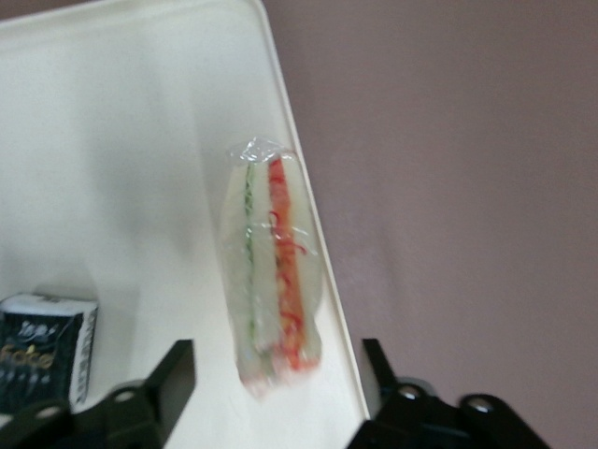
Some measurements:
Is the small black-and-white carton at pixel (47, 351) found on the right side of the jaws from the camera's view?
no
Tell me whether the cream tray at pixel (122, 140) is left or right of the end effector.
left
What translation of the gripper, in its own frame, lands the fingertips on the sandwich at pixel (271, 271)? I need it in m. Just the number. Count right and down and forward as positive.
[-0.007, -0.024, 0.040]
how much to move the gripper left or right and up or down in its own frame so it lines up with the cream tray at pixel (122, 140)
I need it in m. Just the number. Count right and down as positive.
[-0.116, -0.099]
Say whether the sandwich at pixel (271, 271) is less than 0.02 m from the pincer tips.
no
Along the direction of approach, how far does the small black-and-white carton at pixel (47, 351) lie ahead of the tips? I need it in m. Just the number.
0.065
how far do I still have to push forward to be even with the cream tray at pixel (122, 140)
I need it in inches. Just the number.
4.2
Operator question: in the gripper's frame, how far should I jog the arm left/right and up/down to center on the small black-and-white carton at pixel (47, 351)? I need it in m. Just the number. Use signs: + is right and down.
[-0.152, 0.035]
